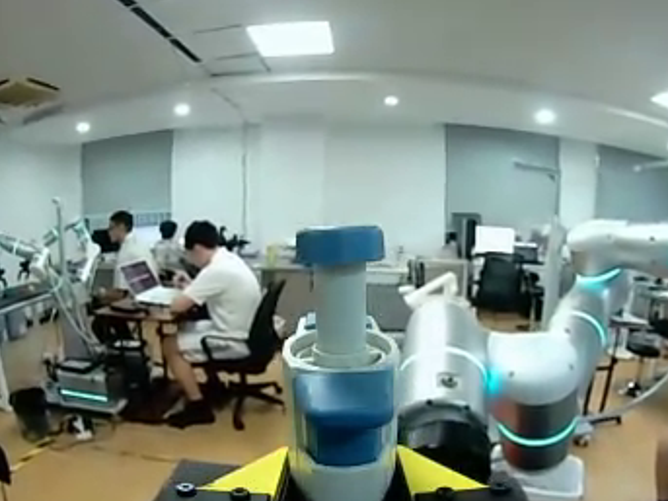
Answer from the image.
Need depth of the spot at pixel (x=267, y=316) from the camera. Tell me briefly.
Estimated at 2.34 meters.
What's the z-distance of the spot at pixel (x=606, y=90) from the camera? Tell me briefly.
The spot at pixel (x=606, y=90) sits about 3.20 meters away.
What's the range from the camera to the spot at pixel (x=182, y=82)? Tell me briefly.
3.61 meters from the camera.
Quick one: the spot at pixel (x=499, y=281) nearer the lens than the spot at pixel (x=94, y=195)? Yes or no?
Yes.
Depth to the spot at pixel (x=437, y=240), please. Tell me briefly.
Maybe 5.39 meters.
Q: distance between the spot at pixel (x=94, y=195) and the spot at pixel (x=427, y=330)? Tell me briefly.
I'd say 6.32 meters.
Depth to the spot at pixel (x=427, y=330), please. Tell me briefly.
It's about 0.46 meters away.
